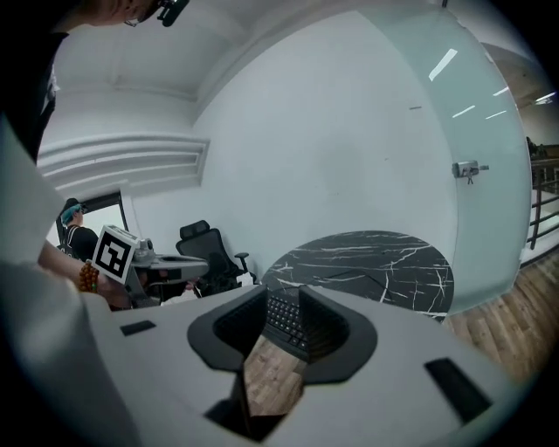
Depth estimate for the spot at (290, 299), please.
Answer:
0.409 m
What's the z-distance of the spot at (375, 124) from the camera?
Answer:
0.583 m
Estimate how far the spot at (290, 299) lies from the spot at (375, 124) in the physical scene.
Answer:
1.008 m
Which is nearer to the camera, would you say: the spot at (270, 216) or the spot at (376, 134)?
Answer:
the spot at (376, 134)
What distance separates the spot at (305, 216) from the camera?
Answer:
0.979 m
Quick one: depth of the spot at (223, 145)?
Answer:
1.210 m
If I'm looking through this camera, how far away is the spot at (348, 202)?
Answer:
0.798 m
